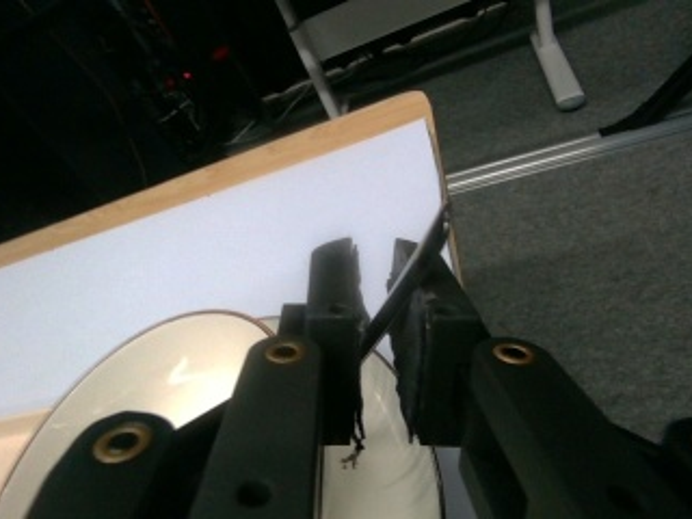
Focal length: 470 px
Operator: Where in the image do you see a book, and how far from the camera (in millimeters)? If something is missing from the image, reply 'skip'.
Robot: skip
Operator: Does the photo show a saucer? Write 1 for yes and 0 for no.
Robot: 1
